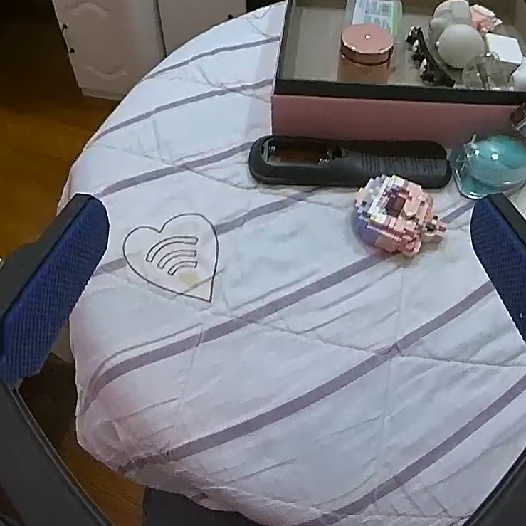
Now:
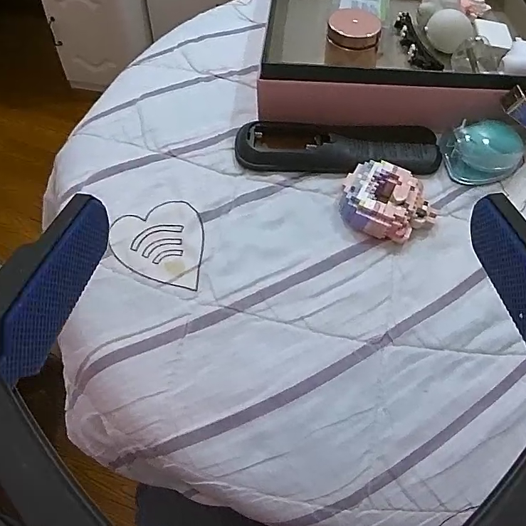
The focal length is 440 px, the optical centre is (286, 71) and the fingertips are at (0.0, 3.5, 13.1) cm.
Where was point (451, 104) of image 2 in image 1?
[461, 119]
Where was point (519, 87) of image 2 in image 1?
out of view
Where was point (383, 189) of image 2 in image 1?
[394, 204]
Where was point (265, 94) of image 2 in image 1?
[279, 109]
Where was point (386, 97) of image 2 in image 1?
[398, 112]
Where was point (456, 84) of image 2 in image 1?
[467, 100]
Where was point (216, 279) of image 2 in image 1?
[229, 290]
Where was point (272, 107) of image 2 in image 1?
[285, 122]
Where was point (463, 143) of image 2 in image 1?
[472, 158]
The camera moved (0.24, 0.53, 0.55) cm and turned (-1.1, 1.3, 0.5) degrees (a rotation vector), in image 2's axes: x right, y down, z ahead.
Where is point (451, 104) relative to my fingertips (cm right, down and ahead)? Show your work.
In image 1: (461, 119)
Lens distortion: too large to triangulate
Estimated depth ≈ 32.0 cm
Right of the camera ≈ 12.7 cm
Down from the camera ≈ 2.5 cm
Offset = (right, down, depth) − fingertips = (12.7, 2.5, 32.0) − (0.0, 3.5, 13.1) = (12.7, -1.0, 18.9) cm
Is that point where the fingertips would close? no
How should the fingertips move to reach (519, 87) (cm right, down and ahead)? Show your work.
In image 1: out of view, so can't triangulate
Estimated depth ≈ 30.3 cm
Right of the camera ≈ 17.8 cm
Down from the camera ≈ 1.2 cm
Offset = (right, down, depth) − fingertips = (17.8, 1.2, 30.3) − (0.0, 3.5, 13.1) = (17.8, -2.3, 17.2) cm
Is that point where the fingertips would close? no
